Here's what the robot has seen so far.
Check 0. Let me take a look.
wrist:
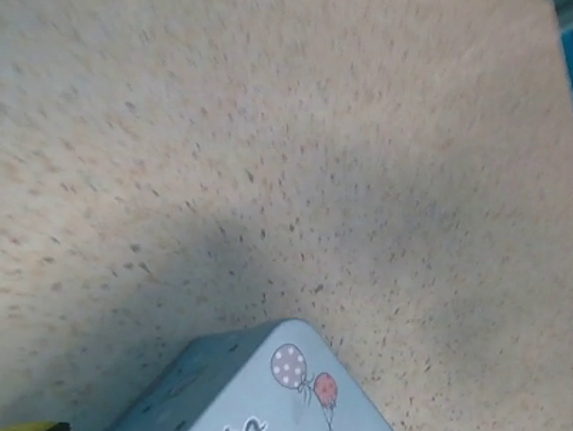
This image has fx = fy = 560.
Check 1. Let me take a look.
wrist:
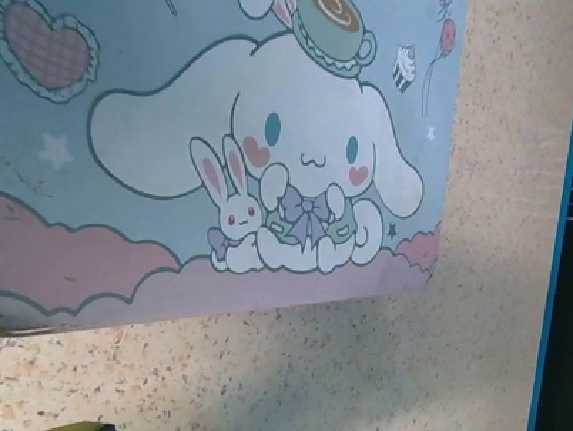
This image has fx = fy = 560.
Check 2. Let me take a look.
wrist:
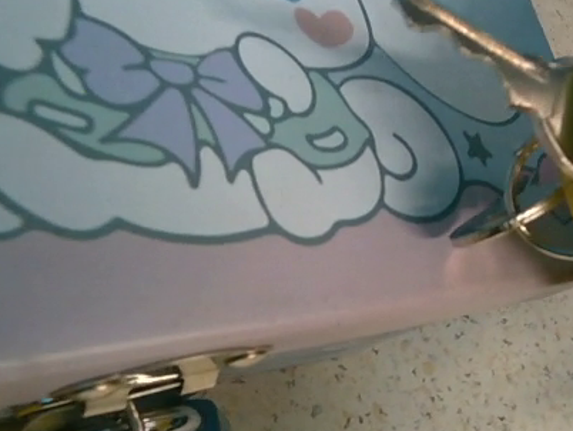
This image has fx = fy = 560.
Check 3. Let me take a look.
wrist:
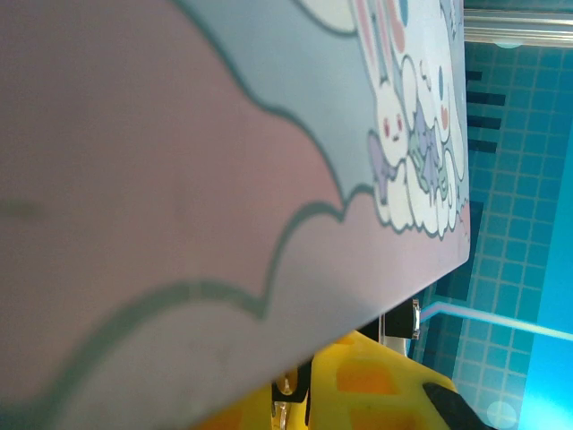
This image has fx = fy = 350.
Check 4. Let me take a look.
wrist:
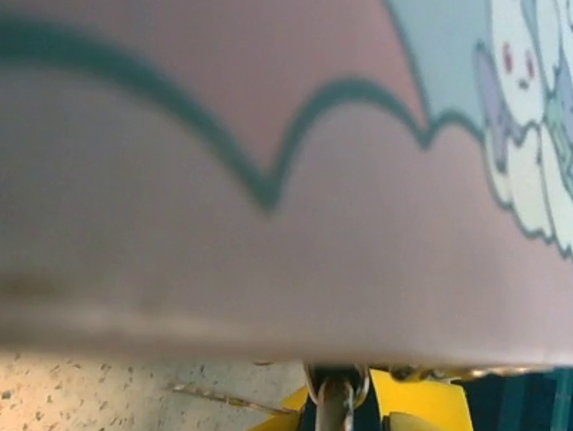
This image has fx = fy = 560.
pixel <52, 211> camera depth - 3.8 cm
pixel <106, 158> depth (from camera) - 4.0 cm
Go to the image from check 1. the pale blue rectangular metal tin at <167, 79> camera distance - 11.8 cm
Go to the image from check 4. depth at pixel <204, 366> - 24.1 cm
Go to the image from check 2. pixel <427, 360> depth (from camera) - 16.0 cm
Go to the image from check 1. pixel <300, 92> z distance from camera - 14.8 cm
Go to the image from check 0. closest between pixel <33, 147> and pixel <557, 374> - pixel <33, 147>
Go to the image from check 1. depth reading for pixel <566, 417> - 62.1 cm
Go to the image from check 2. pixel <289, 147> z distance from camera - 6.2 cm
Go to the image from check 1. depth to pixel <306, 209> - 15.4 cm
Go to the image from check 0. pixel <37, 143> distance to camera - 25.1 cm
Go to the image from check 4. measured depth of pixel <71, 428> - 16.3 cm
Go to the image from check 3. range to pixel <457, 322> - 59.9 cm
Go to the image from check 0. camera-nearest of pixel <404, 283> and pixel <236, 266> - pixel <236, 266>
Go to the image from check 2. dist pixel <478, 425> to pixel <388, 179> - 12.4 cm
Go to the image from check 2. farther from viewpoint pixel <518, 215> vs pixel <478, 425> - pixel <478, 425>
